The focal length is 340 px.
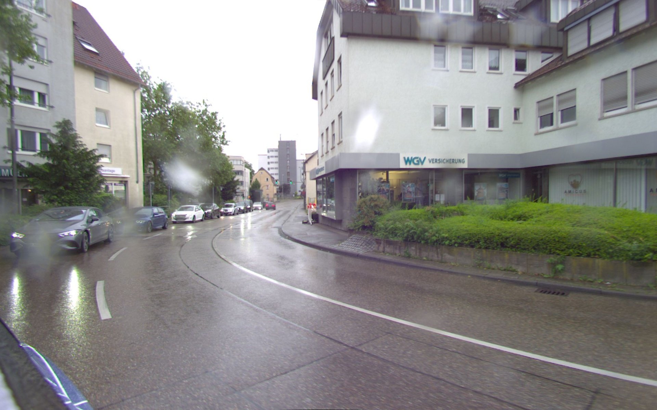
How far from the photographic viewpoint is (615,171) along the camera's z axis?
1282 cm

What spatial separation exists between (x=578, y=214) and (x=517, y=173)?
1055 cm

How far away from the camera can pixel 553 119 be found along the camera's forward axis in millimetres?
17388

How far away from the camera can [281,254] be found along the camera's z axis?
36.2 ft

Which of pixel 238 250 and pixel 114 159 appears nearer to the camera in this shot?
pixel 238 250

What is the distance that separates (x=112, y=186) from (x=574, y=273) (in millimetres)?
29974

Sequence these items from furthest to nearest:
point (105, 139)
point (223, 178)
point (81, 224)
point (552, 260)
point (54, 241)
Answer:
point (223, 178) > point (105, 139) > point (81, 224) > point (54, 241) > point (552, 260)

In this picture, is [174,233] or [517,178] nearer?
[517,178]

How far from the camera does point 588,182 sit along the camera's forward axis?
45.5 ft

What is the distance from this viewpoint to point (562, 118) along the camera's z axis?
15.1m

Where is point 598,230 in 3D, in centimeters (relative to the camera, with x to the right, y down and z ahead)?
(529, 50, 657)

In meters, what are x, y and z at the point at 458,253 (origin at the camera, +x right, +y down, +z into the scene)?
(3.37, 1.20, 8.52)

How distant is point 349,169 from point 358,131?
1979 millimetres

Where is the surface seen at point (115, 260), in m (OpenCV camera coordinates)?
(-5.87, 1.55, 9.63)

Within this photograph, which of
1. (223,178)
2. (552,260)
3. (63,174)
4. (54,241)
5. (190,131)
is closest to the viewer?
(552,260)

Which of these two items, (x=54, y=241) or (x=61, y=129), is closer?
(x=54, y=241)

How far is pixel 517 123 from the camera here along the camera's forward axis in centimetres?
1714

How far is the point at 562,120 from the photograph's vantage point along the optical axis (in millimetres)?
14956

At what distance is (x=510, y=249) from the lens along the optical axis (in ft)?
25.2

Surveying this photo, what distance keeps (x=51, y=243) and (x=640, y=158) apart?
65.1 feet

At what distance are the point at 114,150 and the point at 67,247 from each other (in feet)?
62.8

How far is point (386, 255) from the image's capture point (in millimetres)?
10111

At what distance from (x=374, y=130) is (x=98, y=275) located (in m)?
12.1
